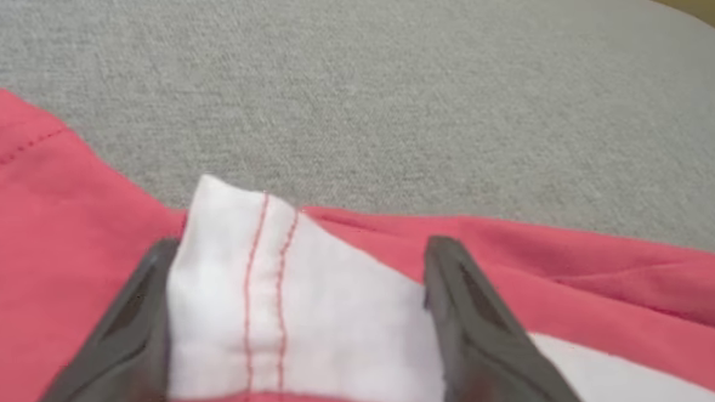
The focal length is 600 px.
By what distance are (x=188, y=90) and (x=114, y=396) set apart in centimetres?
12.1

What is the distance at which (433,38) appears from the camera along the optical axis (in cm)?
27.5

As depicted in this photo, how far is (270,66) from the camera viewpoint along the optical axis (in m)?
0.201

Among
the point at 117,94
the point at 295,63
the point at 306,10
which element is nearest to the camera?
the point at 117,94

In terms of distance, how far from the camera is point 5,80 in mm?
144

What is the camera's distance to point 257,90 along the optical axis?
0.189 m

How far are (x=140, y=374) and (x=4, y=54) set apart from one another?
11.8cm

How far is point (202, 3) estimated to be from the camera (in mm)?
210

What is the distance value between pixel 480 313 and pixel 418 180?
0.109 metres

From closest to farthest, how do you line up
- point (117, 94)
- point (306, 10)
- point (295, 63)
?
point (117, 94) < point (295, 63) < point (306, 10)

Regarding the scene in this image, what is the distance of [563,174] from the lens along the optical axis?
24.1 cm

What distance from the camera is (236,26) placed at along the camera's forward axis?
20.9 cm

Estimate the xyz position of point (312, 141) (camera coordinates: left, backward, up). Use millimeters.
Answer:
(14, -184, 18)

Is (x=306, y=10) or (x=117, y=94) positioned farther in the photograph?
(x=306, y=10)

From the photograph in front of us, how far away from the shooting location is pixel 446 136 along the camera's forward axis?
221mm

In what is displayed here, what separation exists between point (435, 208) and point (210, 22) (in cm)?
10.1

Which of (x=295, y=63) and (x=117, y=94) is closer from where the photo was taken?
(x=117, y=94)

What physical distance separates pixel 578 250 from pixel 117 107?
133 millimetres

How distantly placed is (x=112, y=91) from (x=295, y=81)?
6.4cm

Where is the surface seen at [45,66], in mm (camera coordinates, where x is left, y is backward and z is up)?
(85, -154, 37)

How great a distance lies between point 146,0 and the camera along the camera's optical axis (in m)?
0.197

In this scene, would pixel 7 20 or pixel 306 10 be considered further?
pixel 306 10

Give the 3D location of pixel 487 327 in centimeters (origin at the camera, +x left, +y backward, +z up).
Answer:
(-1.8, -8.5, -1.8)
